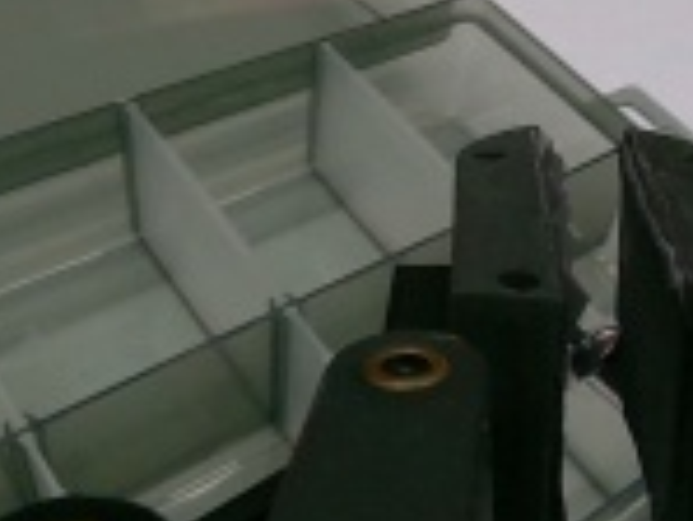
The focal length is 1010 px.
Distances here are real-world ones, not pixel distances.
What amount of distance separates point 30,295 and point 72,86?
0.070 meters

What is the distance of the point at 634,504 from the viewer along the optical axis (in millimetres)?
177

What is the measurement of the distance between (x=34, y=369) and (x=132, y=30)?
115 millimetres

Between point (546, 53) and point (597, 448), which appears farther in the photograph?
point (546, 53)

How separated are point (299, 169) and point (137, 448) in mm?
98

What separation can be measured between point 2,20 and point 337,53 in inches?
4.43

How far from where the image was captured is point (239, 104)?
24.4cm

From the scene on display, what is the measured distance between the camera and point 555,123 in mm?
249

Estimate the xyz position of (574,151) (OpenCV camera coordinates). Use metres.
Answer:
(0.057, -0.027, 0.245)

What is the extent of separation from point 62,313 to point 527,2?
0.184 metres

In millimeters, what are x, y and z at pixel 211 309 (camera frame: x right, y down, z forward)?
(-28, 10, 227)

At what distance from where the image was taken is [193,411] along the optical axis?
197 millimetres

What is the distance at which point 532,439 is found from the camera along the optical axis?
7.5 cm

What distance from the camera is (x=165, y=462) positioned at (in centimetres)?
20.4

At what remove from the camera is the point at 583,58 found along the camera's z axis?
1.030 ft

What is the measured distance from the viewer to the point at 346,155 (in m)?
0.253

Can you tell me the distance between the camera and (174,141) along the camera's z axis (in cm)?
24.1

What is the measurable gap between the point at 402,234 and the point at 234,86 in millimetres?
52

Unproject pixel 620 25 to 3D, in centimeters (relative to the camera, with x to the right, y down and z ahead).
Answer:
(9.2, -7.9, 32.7)
